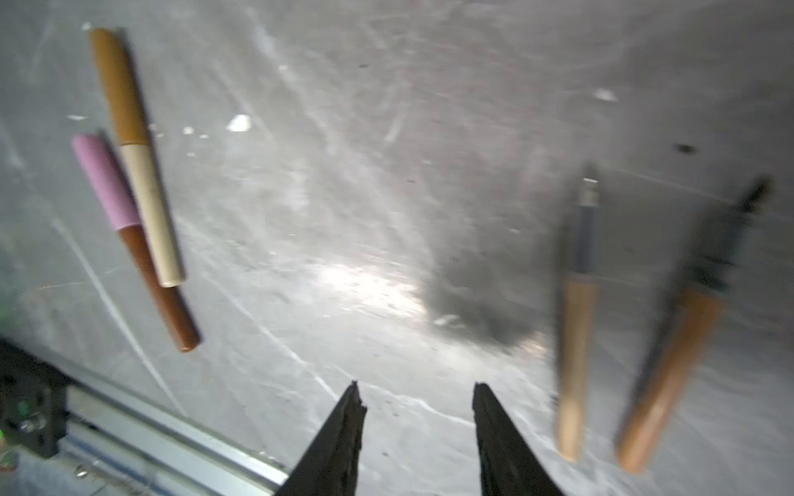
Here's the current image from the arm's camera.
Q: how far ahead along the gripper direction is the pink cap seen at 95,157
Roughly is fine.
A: About 111mm
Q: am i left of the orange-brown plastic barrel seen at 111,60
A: No
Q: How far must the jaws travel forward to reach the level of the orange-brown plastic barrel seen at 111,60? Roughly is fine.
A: About 120mm
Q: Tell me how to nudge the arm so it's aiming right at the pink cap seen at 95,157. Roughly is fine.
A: 191mm left, then 53mm up
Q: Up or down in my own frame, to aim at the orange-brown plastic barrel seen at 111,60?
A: Up
